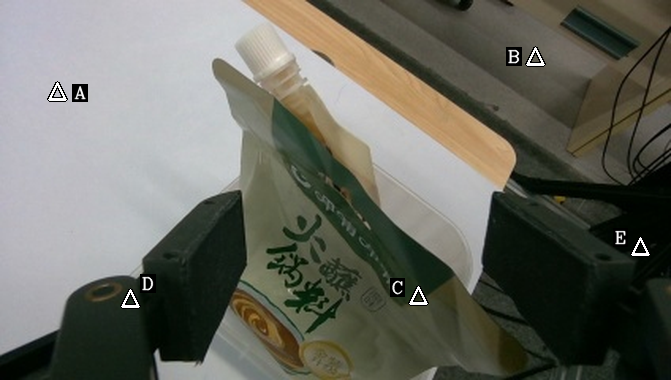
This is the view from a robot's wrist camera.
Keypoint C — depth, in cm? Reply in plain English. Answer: Keypoint C is at a depth of 10.9 centimeters.
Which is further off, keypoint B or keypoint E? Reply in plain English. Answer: Depth comparison of keypoint B and keypoint E: the farther is keypoint B.
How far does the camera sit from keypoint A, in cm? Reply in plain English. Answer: The camera is separated from keypoint A by 27.5 centimeters.
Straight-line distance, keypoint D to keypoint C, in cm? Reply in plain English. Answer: From keypoint D to keypoint C it is 8.0 centimeters.
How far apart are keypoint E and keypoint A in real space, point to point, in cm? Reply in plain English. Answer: The segment joining keypoint E and keypoint A has a length of 140.1 centimeters.
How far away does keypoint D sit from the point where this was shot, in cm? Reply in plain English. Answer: Keypoint D sits 6.0 centimeters from the camera.
